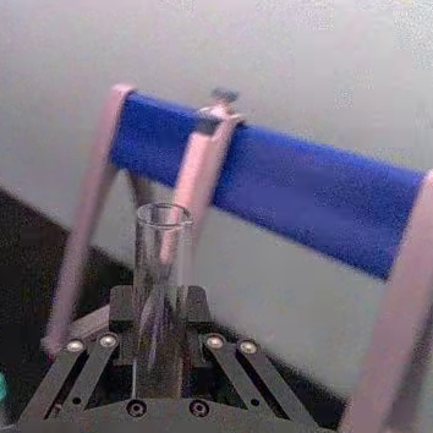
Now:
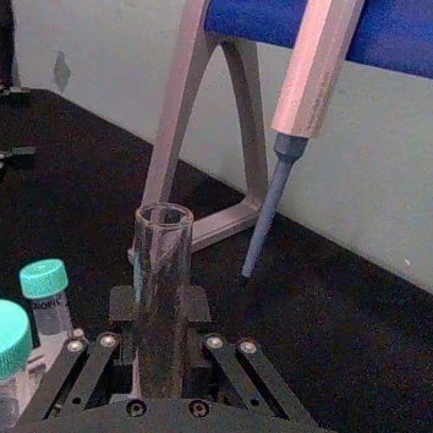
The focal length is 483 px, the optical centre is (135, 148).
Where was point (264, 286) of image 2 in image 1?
hidden
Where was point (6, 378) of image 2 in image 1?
out of view
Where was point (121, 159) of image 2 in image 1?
[36, 245]
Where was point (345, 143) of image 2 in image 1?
[222, 243]
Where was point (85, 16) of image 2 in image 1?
[3, 108]
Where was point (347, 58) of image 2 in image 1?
[212, 204]
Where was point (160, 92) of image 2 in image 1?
[72, 183]
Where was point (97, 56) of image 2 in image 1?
[14, 144]
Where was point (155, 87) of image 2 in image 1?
[68, 179]
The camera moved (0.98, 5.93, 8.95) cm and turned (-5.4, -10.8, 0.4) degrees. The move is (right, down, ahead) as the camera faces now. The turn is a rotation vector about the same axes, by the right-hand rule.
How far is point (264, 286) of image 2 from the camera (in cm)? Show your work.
Same point in image 1: hidden, so can't triangulate
Estimated depth ≈ 40.0 cm
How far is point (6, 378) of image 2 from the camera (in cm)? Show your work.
Same point in image 1: out of view, so can't triangulate
Estimated depth ≈ 18.4 cm
